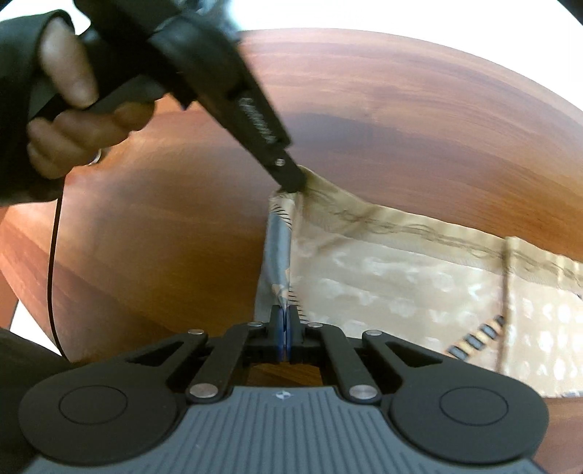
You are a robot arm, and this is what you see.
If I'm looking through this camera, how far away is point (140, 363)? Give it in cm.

6.8

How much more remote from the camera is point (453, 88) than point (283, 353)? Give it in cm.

24.1

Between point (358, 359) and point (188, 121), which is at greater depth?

point (188, 121)

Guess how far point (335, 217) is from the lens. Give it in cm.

24.4

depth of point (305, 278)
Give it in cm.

23.0

